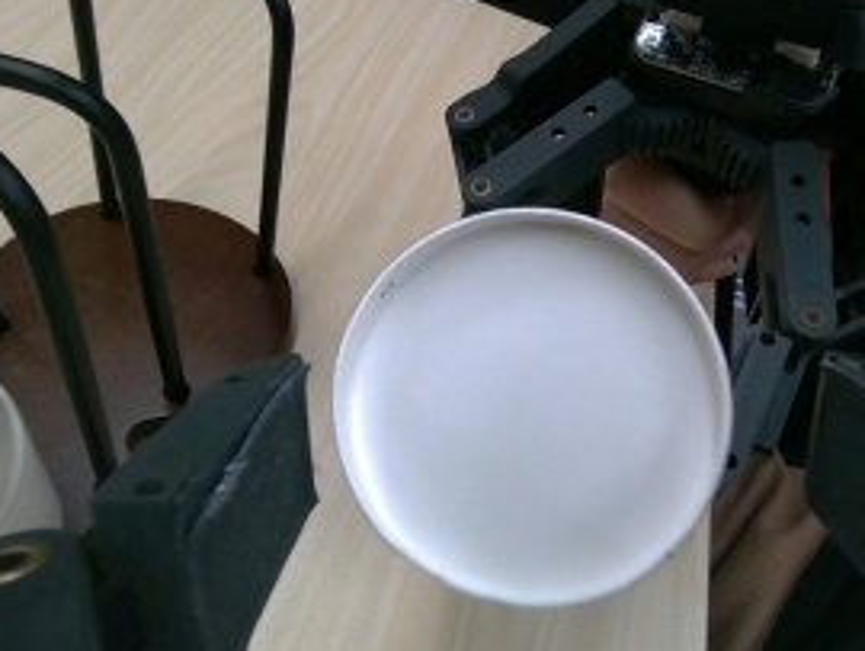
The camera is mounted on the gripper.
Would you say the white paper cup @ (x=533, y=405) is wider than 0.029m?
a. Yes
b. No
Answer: a
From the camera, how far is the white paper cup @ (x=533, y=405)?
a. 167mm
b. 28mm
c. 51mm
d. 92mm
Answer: d
